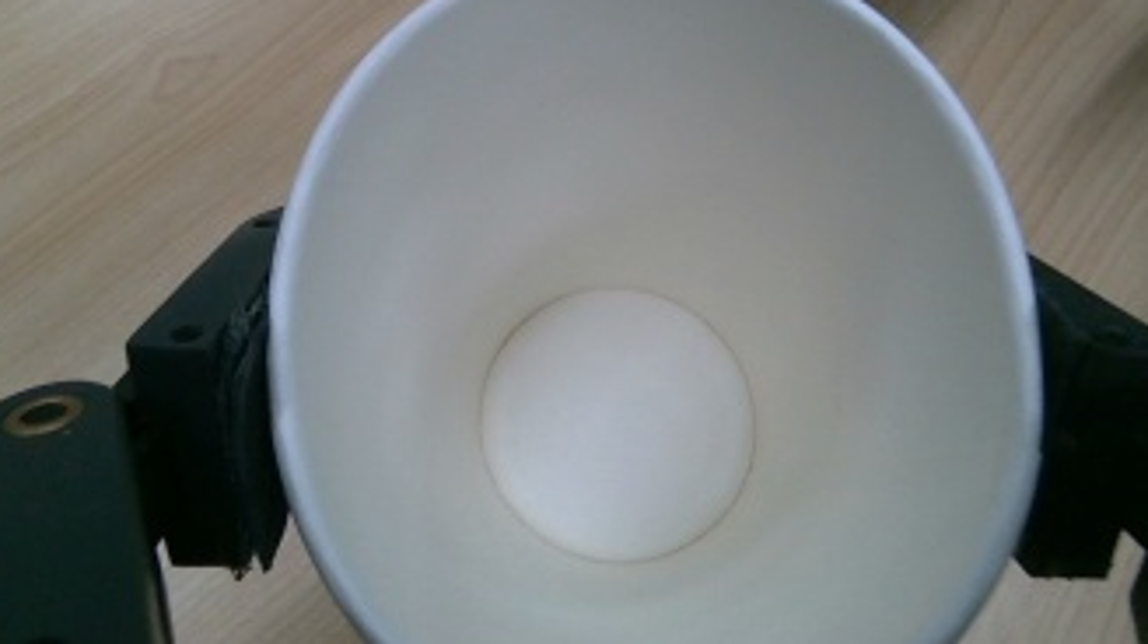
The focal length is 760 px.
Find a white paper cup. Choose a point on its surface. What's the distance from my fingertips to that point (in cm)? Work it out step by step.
Where the fingertips would meet: pixel (592, 251), depth ≈ 11.2 cm
White paper cup: pixel (656, 372), depth ≈ 13.1 cm
Ahead = object depth − fingertip depth = 13.1 − 11.2 = 1.9 cm
Right of the fingertips ≈ 1.3 cm
Down from the fingertips ≈ 2.1 cm
Distance = √(ahead² + right² + down²) = √(1.9² + 1.3² + 2.1²) = 3.1 cm
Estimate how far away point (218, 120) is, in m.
0.209
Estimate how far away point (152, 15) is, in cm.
22.0
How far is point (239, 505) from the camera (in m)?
0.068
